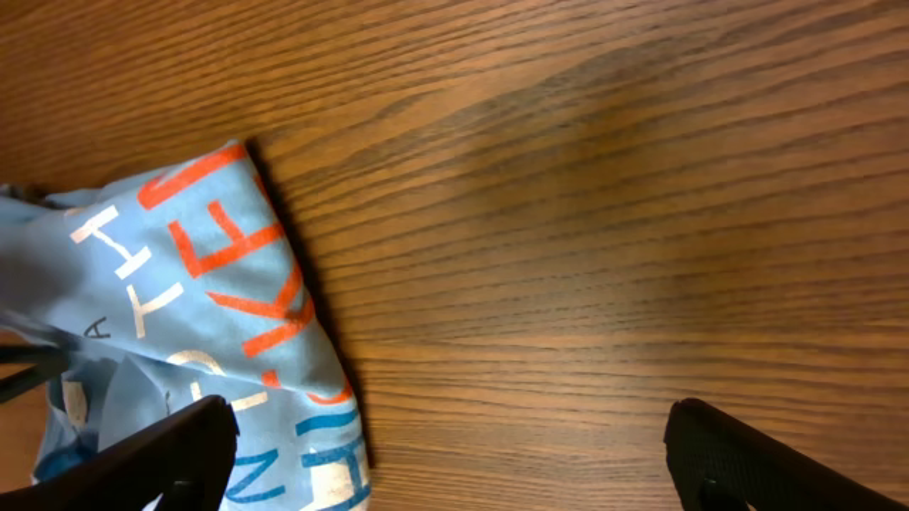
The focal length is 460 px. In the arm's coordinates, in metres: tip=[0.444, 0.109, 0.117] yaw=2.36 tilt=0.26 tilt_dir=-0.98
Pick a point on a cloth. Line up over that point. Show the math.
Cloth: at (149, 264)
Going straight down, the gripper lands at: (522, 234)
Error right in the image: about -0.175 m
Error up in the image: about -0.021 m
Image right, in the arm's axes = (cos(yaw), sin(yaw)) = (cos(2.36), sin(2.36)) = (-0.710, 0.704)
Image up, in the arm's axes = (-sin(yaw), cos(yaw)) = (-0.704, -0.710)
Move = error right * image right + error up * image up = -0.175 * (-0.710, 0.704) + (-0.021) * (-0.704, -0.710) = (0.139, -0.108) m
New position = tip + move = (0.444, 0.109) + (0.139, -0.108) = (0.583, 0.001) m
Length of the move = sqrt(0.139^2 + (-0.108)^2) = 0.176 m
Already lined up (within 0.02 m)? 0.176 >= 0.02, so no
